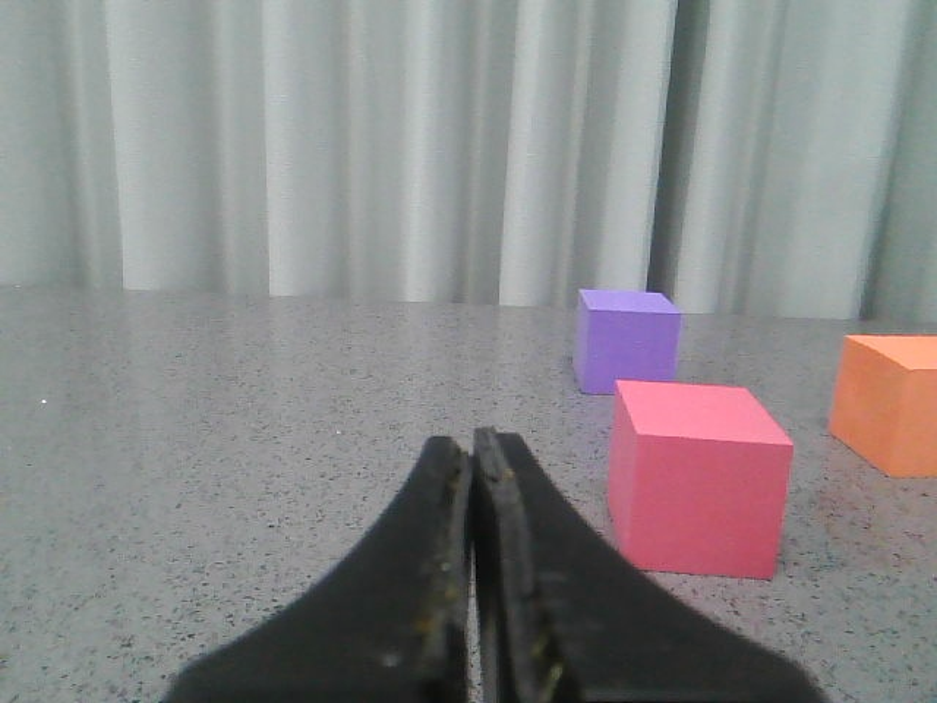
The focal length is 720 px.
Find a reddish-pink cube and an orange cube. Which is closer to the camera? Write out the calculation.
Reddish-pink cube: pixel (700, 454), depth ≈ 28.3 cm
Orange cube: pixel (883, 413), depth ≈ 39.4 cm
Depths: 28.3 < 39.4
Closer to the camera: reddish-pink cube
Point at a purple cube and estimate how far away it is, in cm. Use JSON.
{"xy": [625, 328], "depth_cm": 47.7}
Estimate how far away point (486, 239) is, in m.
0.74
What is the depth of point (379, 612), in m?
0.07
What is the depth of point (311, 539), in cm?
31.1
